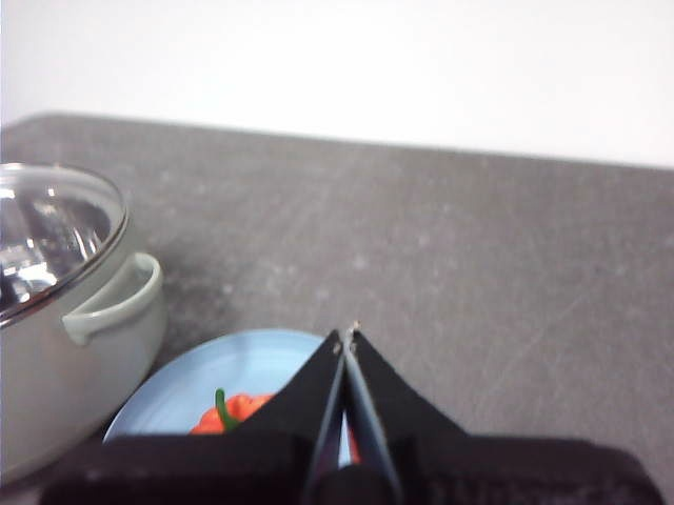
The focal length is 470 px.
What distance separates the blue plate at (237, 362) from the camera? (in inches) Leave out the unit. 16
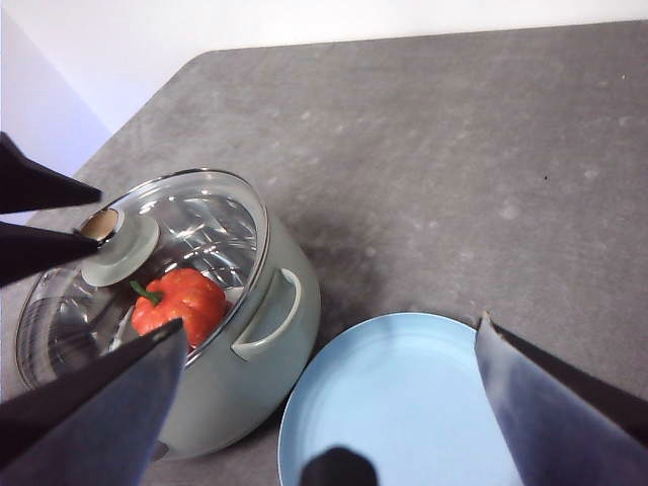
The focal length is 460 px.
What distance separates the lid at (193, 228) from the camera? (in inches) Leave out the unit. 19
